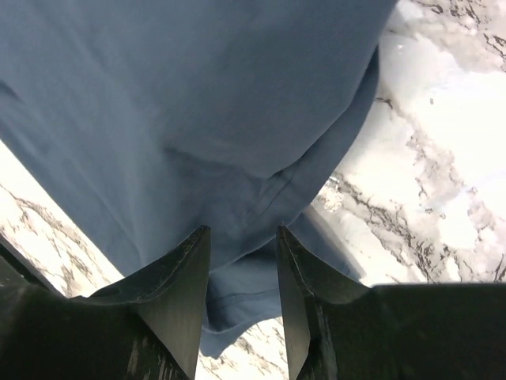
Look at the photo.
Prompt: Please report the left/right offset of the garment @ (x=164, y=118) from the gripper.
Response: Left: 3.0 centimetres.

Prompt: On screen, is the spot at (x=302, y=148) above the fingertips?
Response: Yes.

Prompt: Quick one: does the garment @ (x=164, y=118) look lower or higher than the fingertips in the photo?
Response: Higher.

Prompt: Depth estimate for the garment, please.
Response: Approx. 12.2 centimetres.

